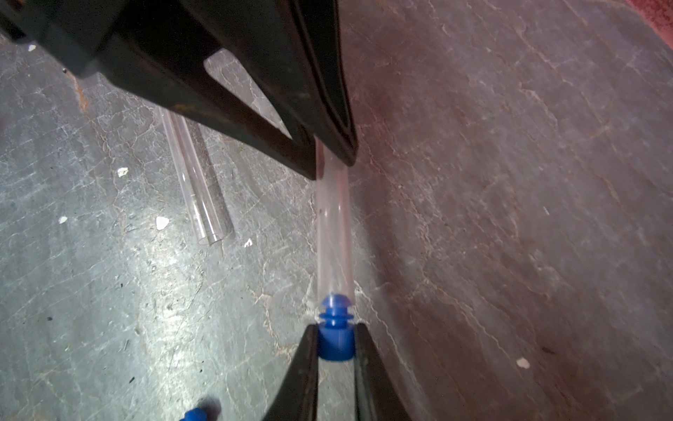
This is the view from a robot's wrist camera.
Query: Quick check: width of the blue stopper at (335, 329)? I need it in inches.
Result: approximately 0.5 in
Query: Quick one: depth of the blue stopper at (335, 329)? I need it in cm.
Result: approximately 8.9 cm
